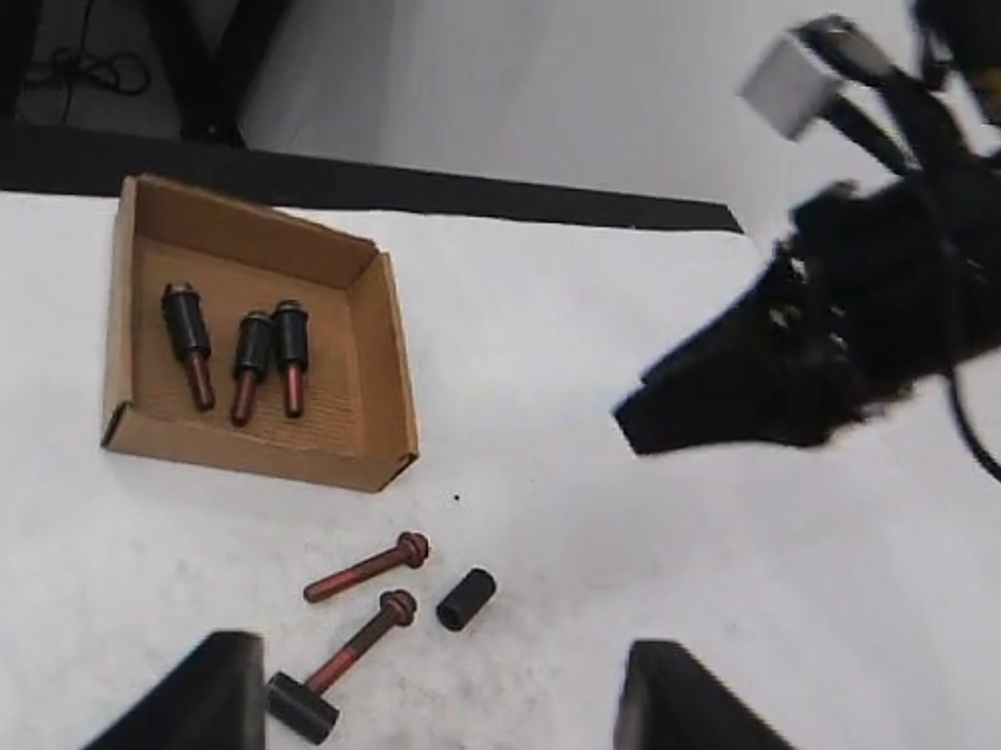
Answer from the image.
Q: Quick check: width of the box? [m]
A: 0.157 m
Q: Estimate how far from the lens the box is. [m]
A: 0.580 m
